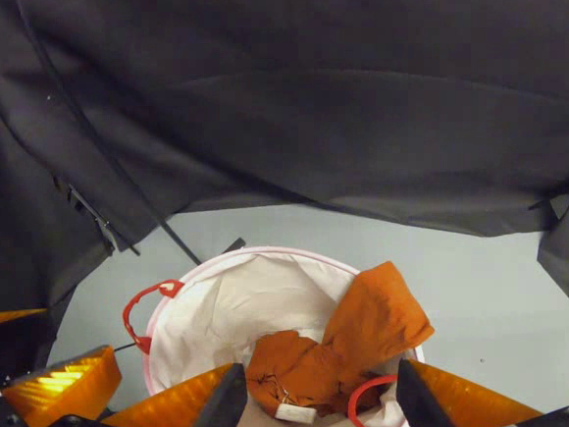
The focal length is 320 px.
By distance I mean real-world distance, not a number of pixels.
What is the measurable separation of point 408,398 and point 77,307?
1157 mm

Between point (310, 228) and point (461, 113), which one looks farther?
point (310, 228)

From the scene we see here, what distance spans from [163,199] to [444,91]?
870 mm

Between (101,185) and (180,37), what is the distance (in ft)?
1.894

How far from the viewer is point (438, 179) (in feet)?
2.810

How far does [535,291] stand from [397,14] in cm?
102.8

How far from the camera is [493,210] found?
936mm

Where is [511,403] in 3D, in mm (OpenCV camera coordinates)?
(86, 83, 75)

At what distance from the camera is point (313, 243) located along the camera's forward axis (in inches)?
42.43

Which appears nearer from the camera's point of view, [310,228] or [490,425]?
[490,425]

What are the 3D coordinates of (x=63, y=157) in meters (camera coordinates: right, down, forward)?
(-0.669, -0.199, 0.760)

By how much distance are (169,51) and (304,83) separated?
305 mm

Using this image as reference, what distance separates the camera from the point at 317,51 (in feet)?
1.738

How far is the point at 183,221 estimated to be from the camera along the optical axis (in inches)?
47.22

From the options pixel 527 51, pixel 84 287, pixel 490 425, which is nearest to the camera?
pixel 490 425

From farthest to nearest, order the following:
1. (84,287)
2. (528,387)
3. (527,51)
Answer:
(84,287)
(528,387)
(527,51)

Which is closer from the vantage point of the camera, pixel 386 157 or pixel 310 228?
pixel 386 157

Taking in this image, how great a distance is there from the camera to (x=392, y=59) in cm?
51.3

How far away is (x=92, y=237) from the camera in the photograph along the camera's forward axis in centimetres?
101.6

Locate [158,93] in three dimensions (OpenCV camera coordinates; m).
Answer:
(-0.307, -0.326, 0.663)

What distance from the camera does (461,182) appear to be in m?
0.852

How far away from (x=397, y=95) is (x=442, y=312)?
28.03 inches

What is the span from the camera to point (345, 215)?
113.5cm
